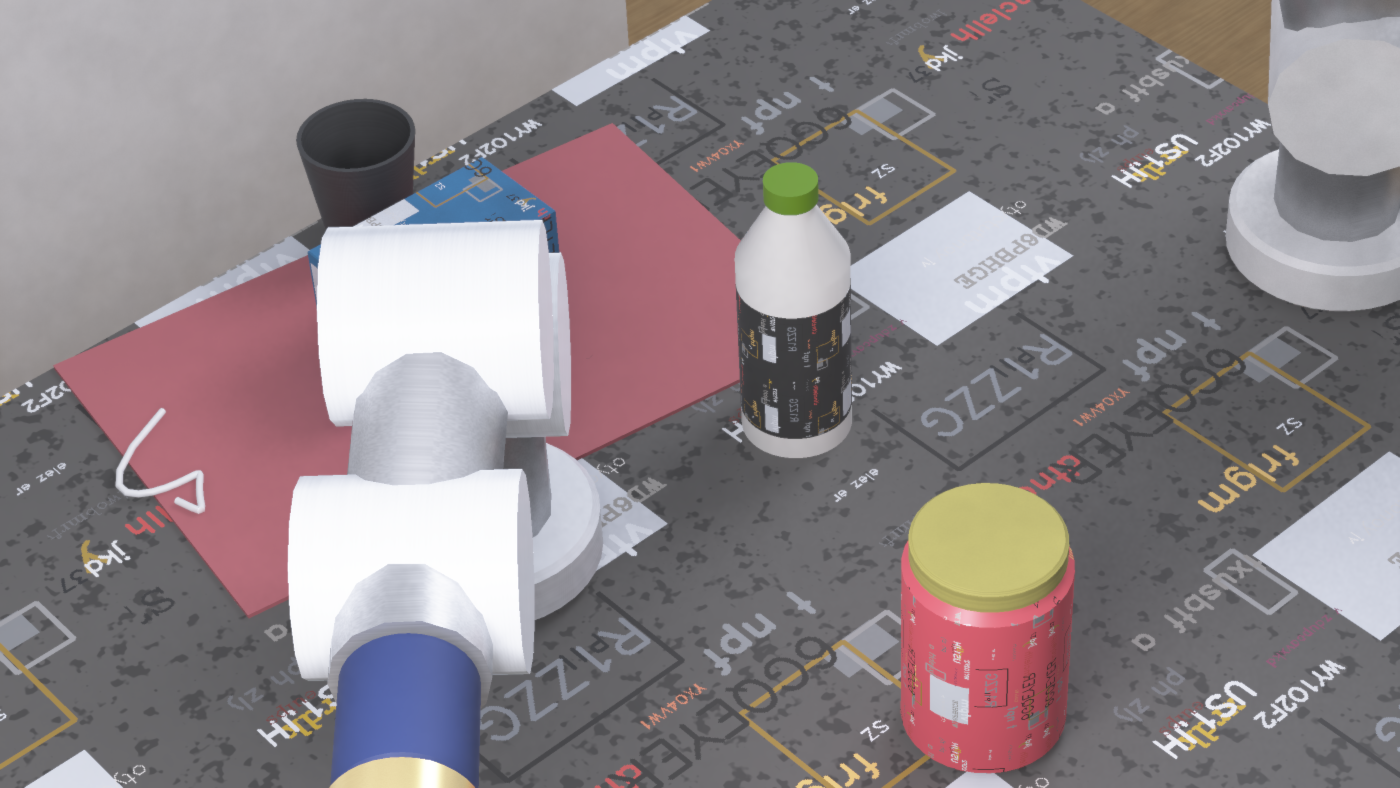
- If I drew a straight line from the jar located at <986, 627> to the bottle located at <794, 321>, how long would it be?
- 0.26m
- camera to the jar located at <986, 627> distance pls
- 1.50m
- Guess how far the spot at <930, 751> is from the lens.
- 1.58m
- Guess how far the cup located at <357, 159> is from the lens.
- 1.91m
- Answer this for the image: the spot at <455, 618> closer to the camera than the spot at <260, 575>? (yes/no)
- Yes
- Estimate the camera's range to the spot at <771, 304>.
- 1.68m
